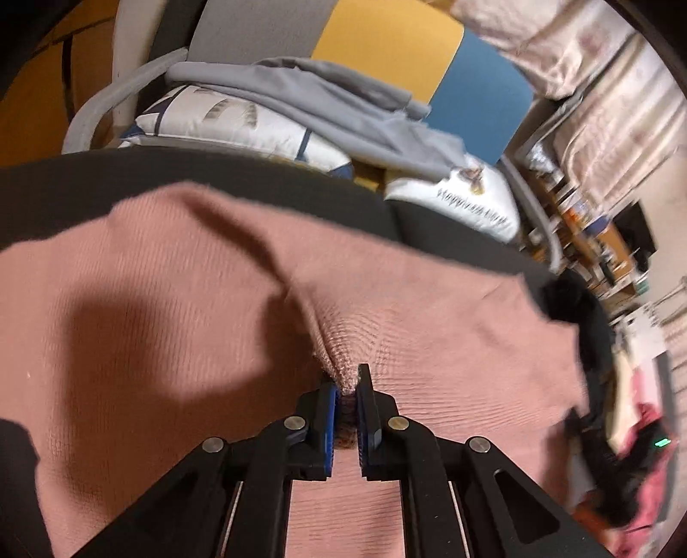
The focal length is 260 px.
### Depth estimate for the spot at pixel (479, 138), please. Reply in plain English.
It's 71.2 cm away.

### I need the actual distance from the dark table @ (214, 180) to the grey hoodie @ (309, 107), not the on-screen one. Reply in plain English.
39.7 cm or so.

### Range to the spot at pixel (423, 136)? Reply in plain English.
Maybe 58.2 cm.

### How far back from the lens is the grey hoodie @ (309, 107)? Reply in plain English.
Roughly 45.6 cm from the viewpoint.

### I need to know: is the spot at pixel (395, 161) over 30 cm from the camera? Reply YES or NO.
YES

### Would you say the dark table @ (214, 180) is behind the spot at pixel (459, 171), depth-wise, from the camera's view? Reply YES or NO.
NO

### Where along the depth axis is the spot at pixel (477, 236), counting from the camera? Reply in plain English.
33.5 cm or so.

